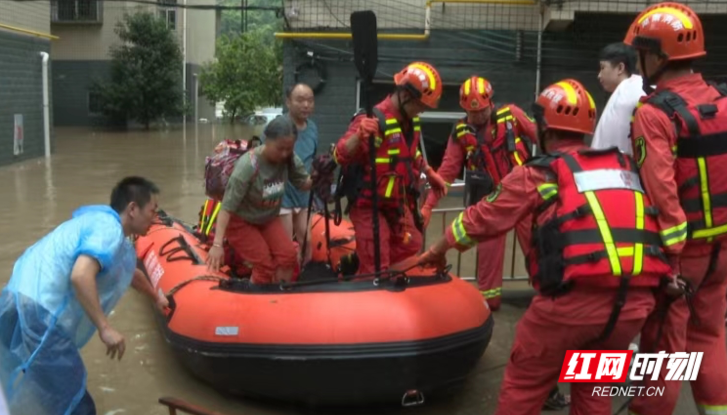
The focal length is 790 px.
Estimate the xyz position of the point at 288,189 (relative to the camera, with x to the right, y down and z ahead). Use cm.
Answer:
(-60, -14, 623)

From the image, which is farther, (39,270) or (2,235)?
(2,235)

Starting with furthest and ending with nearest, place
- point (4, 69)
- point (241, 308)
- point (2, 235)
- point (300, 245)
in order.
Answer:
point (4, 69) → point (2, 235) → point (300, 245) → point (241, 308)

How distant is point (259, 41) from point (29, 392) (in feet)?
117

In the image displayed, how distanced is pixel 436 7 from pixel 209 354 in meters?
8.63

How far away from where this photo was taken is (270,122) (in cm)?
516

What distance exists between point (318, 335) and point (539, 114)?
1658 mm

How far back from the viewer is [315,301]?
441cm

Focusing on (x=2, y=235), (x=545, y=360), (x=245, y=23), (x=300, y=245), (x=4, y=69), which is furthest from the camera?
(x=245, y=23)

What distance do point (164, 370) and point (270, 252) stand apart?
105 centimetres

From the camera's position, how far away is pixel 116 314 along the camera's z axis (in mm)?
6441

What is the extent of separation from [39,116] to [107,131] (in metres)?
9.11

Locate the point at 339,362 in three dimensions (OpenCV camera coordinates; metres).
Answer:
(-0.13, 0.82, 4.18)

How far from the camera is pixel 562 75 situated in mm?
11922

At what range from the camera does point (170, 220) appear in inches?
287

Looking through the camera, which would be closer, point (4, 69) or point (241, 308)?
point (241, 308)

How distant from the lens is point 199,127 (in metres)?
32.3

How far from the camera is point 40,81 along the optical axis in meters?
18.6

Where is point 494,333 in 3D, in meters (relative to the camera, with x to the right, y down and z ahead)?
(0.99, 0.95, 5.92)

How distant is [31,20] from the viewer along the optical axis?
58.5 ft

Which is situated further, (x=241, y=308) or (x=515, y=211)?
(x=241, y=308)

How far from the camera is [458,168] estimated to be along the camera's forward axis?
6.39 meters

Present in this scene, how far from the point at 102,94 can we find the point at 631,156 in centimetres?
2693
